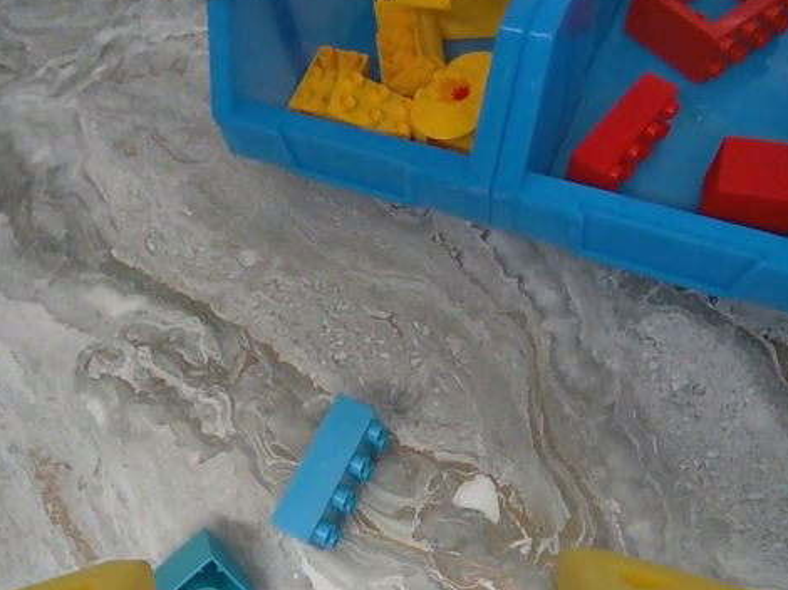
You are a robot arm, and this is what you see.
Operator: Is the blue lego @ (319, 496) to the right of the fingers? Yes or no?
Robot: No.
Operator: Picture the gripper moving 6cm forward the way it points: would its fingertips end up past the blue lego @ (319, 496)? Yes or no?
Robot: No.
